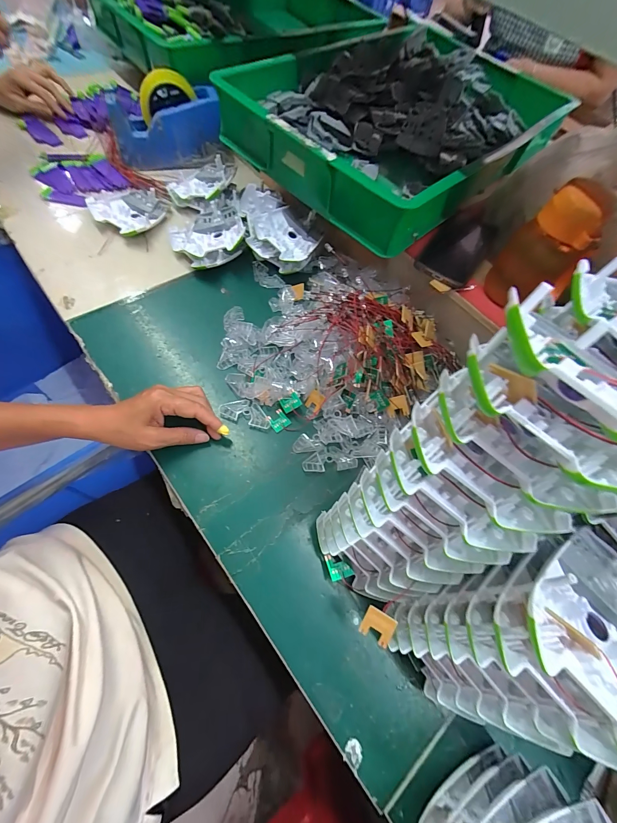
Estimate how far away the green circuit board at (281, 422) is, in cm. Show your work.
Endpoints: (276, 409), (289, 425)
Real size ≈ 2.7 cm
Size in the image = √((289 - 276)² + (425 - 409)²) = 21 px
Focal length ≈ 320 px
Depth = focal length × real size / size in the image = 320 × 2.7 / 21 = 41.1 cm
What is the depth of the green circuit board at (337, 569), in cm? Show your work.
Endpoints: (328, 555), (338, 582)
Real size ≈ 3.0 cm
Size in the image = √((338 - 328)² + (582 - 555)²) = 29 px
Depth = focal length × real size / size in the image = 320 × 3.0 / 29 = 33.1 cm
